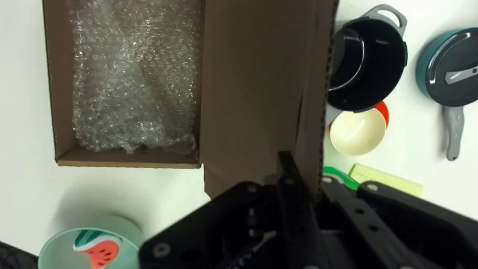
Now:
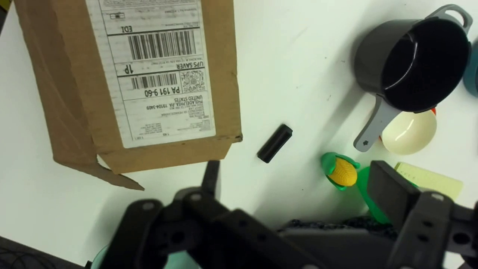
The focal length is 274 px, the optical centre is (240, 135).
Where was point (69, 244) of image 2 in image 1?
[31, 231]
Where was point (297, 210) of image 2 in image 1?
hidden
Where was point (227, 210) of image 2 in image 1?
on the gripper
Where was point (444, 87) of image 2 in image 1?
[384, 87]
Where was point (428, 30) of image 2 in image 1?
[370, 29]
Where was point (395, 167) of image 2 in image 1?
[351, 168]
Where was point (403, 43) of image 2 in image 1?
[351, 43]
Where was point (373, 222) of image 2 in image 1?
hidden
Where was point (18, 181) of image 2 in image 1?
out of view
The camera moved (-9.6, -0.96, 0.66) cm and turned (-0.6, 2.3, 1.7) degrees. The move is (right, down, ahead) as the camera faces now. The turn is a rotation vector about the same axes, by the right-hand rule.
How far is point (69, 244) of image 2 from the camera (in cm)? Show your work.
Same point in image 1: (31, 231)
Lens distortion: small
Without the rotation = (31, 231) rotated by (0.6, -2.3, -1.7) degrees = (17, 237)
Parallax in x = 17 - 69 = -52 px
Pixels from centre = 17 - 240 = -223 px
Depth = (focal length × move right - pixels from centre × move ahead) / parallax = (274 × (-9.6) - (-223) × 0.66) / (-52) = (-2630.4 - (-147.18)) / (-52) = -2483.22 / (-52) = 47.8 cm
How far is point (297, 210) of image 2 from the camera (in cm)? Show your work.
Same point in image 1: hidden, so can't triangulate
Depth ≈ 49.3 cm
